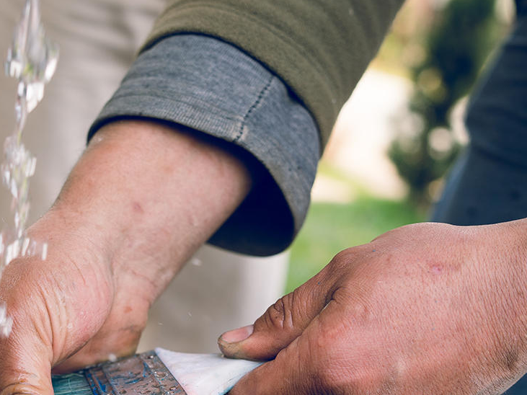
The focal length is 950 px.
The image puts the grey knit cuff at a depth of 428 mm.
The width of the grey knit cuff is 104 mm.
